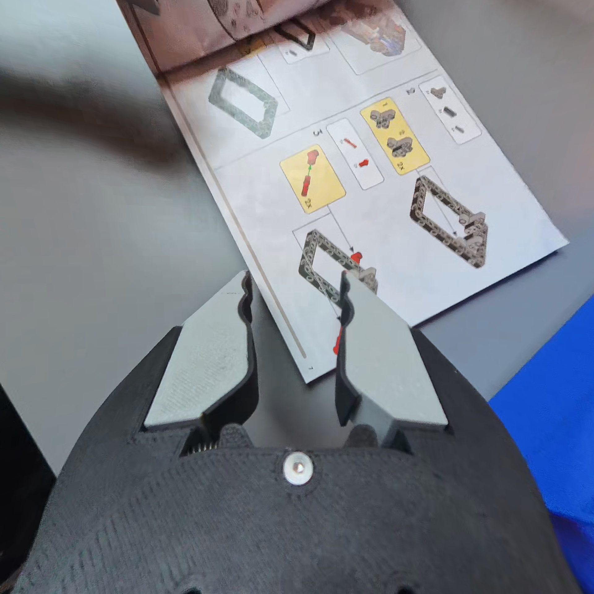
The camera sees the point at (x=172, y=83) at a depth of 7.4 inches.
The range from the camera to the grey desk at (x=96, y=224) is 6.8 inches.
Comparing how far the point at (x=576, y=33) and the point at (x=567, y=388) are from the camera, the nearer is the point at (x=567, y=388).
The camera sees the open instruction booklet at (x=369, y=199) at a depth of 6.7 inches.
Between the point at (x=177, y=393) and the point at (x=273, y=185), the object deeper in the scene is the point at (x=273, y=185).
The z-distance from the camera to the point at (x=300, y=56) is 7.4 inches.
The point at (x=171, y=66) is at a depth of 7.1 inches.
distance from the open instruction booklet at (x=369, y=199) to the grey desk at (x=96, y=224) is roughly 7.5 inches
